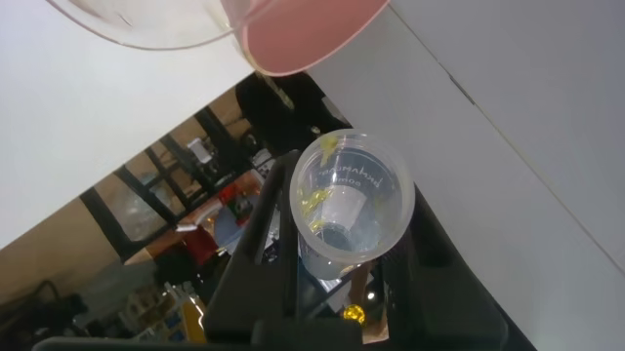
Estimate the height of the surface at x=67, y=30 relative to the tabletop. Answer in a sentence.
Measured up from the tabletop, the surface at x=67, y=30 is at 0.0 centimetres.
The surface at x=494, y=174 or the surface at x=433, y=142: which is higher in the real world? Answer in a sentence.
Of the surface at x=494, y=174 and the surface at x=433, y=142, the surface at x=494, y=174 is higher.
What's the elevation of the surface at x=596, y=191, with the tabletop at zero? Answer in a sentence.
Measured up from the tabletop, the surface at x=596, y=191 is at 32.6 centimetres.
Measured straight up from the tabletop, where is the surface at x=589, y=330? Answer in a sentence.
The surface at x=589, y=330 is 53.0 centimetres above the tabletop.
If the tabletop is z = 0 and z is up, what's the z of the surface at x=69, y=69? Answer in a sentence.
The surface at x=69, y=69 is 0.0 centimetres above the tabletop.
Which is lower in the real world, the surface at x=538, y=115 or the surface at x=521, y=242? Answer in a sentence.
Of the surface at x=538, y=115 and the surface at x=521, y=242, the surface at x=538, y=115 is lower.
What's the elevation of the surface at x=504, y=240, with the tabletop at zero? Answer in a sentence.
Relative to the tabletop, the height of the surface at x=504, y=240 is 37.2 centimetres.
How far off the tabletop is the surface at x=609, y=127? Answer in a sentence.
Relative to the tabletop, the height of the surface at x=609, y=127 is 26.7 centimetres.
